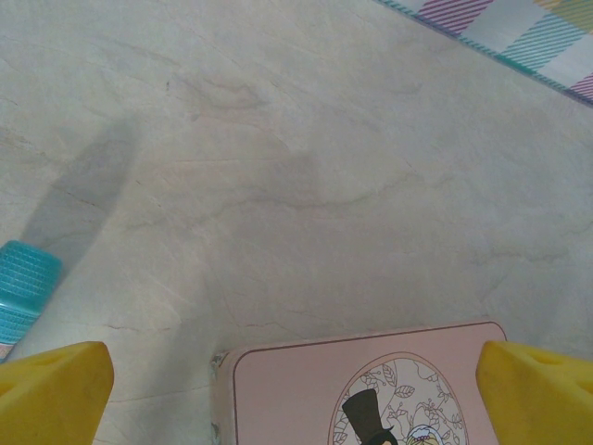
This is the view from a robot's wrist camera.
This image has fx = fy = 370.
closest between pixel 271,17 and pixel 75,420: Pixel 75,420
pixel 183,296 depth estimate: 30.7 cm
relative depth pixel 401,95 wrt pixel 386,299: 10.3 cm
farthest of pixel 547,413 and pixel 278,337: Pixel 278,337
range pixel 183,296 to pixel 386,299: 20.5 cm
